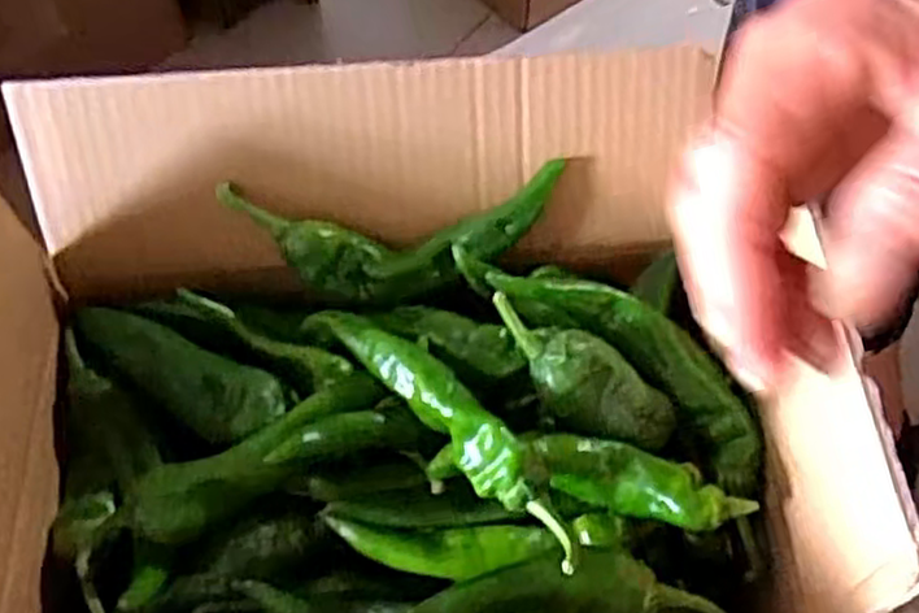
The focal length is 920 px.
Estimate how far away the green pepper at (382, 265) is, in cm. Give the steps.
Edges: (216, 192), (567, 165)
Actual size ≈ 15.0 cm
Apparent size = √((567 − 216)² + (192 − 165)²) = 352 px
Distance from the camera = focal length × actual size / apparent size = 920 × 15.0 / 352 = 39.2 cm
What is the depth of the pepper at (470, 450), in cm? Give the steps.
Edges: (322, 313), (573, 567)
Actual size ≈ 12.7 cm
Apparent size = √((573 − 322)² + (567 − 313)²) = 357 px
Distance from the camera = focal length × actual size / apparent size = 920 × 12.7 / 357 = 32.7 cm
